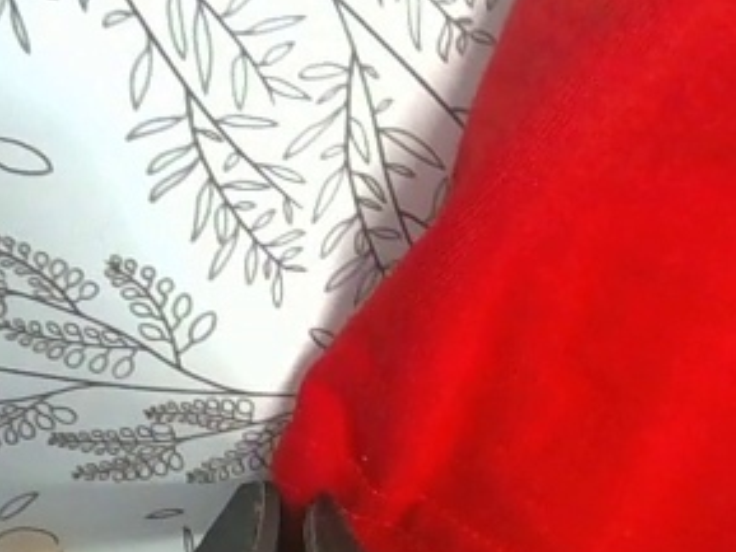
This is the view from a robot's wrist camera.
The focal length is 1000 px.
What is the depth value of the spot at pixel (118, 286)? ~12.4 cm
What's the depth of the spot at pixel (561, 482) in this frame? ~14.7 cm
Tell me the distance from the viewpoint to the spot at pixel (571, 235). ~13.1 cm
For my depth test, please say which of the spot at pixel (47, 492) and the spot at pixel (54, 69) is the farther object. the spot at pixel (47, 492)
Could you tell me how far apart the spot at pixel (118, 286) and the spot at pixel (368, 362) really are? ~3.4 cm
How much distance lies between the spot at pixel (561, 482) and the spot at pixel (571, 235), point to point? ~3.9 cm
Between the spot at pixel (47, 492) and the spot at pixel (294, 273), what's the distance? ~4.7 cm
